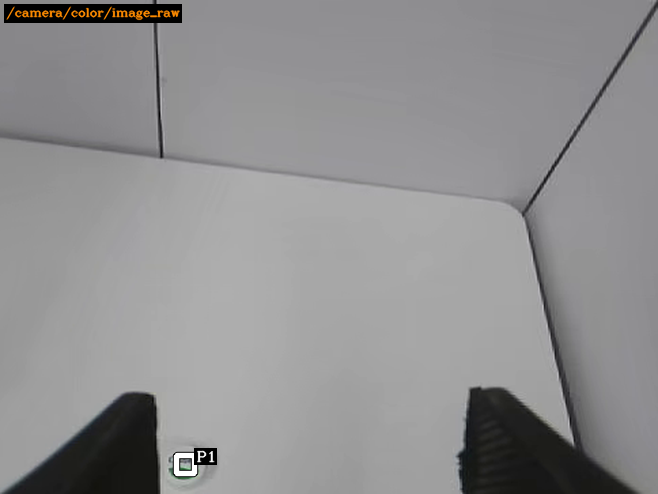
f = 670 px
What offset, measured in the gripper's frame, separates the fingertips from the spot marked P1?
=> 9.2 cm left; 24.2 cm down; 30.5 cm forward
